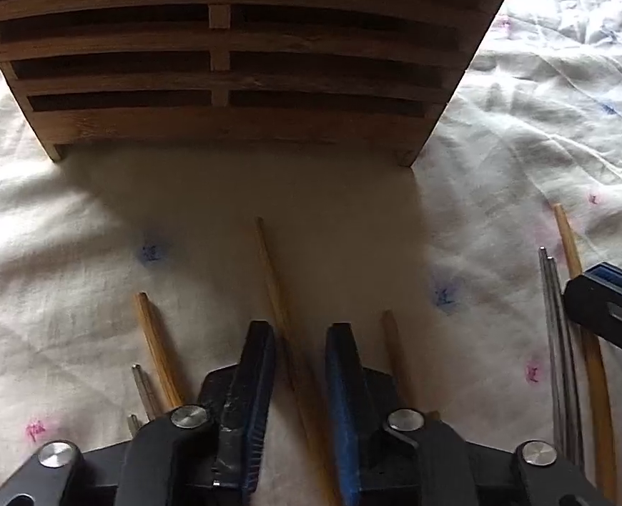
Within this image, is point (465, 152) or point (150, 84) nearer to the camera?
point (150, 84)

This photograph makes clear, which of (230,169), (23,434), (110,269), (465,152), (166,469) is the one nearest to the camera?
(166,469)

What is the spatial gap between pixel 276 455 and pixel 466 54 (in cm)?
12.7

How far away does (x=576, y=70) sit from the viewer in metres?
0.214

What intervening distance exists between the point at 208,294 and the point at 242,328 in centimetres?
1.5

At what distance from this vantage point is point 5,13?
0.083 meters

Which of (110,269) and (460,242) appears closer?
(110,269)

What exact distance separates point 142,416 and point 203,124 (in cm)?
9.3

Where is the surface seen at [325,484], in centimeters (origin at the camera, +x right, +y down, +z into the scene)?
(0.5, 6.6, 11.4)

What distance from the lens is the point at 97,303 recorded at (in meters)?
0.124

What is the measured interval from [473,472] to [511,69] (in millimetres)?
203

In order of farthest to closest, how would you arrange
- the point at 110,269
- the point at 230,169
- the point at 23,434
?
1. the point at 230,169
2. the point at 110,269
3. the point at 23,434

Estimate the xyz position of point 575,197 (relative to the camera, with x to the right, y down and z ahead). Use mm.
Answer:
(118, -23, 171)

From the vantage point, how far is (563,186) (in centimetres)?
17.2

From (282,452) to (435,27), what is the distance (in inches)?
4.97

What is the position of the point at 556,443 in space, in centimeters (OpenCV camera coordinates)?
(8.6, 6.7, 12.6)

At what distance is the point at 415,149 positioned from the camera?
15.7 centimetres

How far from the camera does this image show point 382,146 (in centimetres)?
15.9

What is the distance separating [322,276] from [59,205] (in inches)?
3.67

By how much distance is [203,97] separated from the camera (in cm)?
12.9

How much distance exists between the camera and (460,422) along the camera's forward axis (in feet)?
0.414

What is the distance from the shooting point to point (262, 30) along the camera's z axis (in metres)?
0.104
